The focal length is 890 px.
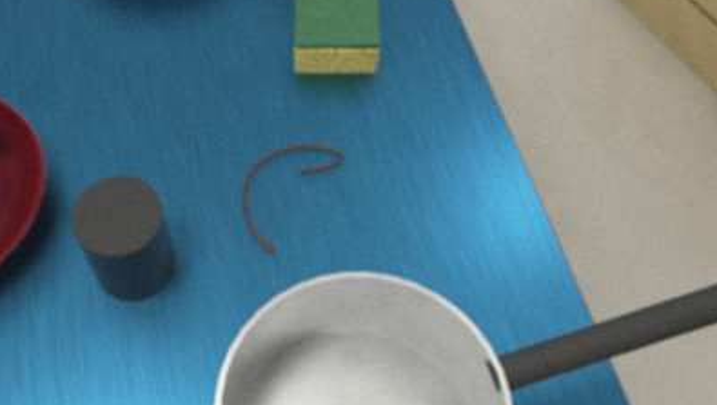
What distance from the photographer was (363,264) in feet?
2.184

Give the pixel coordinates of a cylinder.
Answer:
(124, 237)

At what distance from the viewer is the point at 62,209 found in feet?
2.203

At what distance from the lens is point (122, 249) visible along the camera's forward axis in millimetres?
573

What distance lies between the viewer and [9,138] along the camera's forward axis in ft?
2.212

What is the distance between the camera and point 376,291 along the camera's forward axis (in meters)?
0.574

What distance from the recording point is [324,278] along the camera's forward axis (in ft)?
1.820

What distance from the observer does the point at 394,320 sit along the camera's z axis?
0.605 m

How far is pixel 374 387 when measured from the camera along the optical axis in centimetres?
61.8
